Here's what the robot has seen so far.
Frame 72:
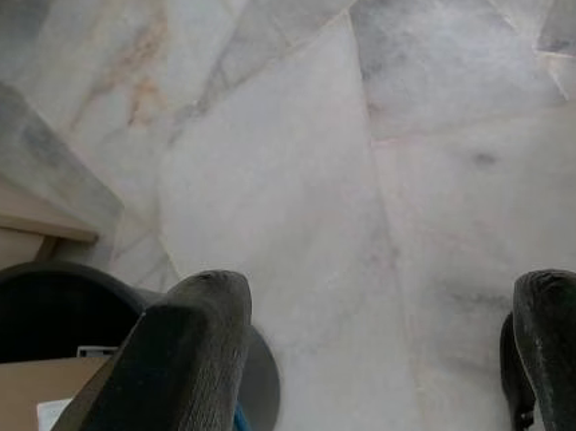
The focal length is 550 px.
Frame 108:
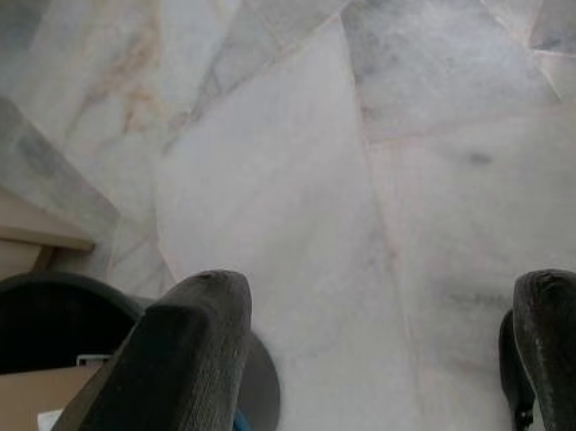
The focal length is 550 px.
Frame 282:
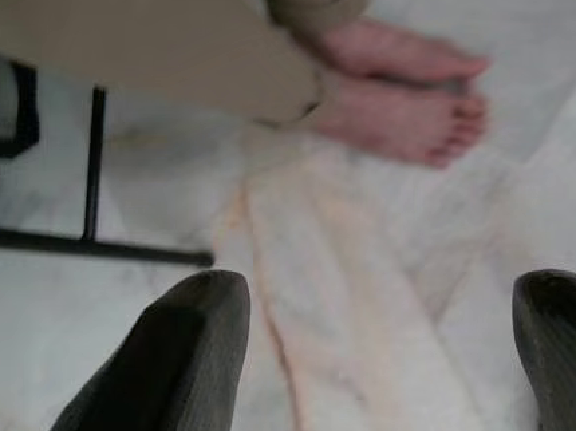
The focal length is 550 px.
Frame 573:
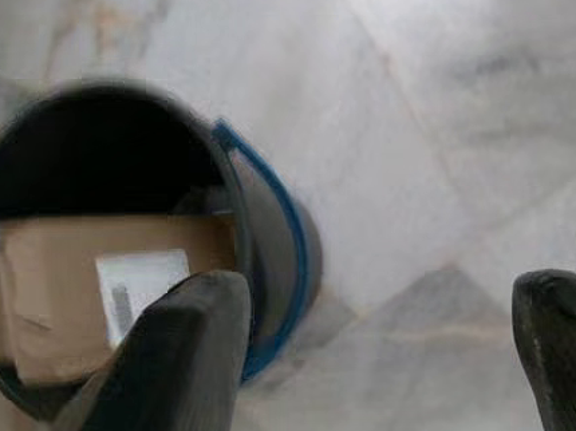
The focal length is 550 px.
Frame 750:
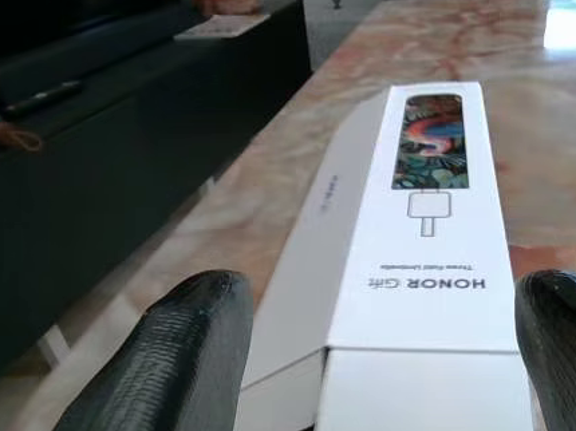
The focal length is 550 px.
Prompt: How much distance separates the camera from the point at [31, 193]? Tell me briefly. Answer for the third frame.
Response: Depth: 35.7 in.

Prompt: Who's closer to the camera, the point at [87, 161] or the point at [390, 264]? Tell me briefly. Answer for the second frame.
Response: Looks like the point at [390, 264].

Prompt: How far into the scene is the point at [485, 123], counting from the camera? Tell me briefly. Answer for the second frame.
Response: Somewhere near 25.6 in.

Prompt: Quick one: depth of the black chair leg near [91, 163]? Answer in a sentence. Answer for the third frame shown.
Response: That's 24.6 in.

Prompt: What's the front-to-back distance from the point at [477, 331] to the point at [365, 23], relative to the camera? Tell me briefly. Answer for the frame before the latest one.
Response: About 4.5 in.

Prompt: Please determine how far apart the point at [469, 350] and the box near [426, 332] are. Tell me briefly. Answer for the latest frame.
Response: Roughly 0.6 in in a straight line.

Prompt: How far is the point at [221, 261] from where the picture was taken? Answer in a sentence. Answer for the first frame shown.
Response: The depth is 29.4 in.

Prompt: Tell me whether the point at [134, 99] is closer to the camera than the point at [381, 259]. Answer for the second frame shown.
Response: No

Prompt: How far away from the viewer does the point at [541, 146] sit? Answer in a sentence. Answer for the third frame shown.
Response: I'd estimate 24.5 in.

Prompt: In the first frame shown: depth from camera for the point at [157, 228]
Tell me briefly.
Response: About 31.4 in from the camera.

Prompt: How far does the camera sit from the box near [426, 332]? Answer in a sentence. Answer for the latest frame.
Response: It's 6.8 in away.

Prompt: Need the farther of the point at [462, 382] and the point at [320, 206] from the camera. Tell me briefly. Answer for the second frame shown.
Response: Probably the point at [320, 206].

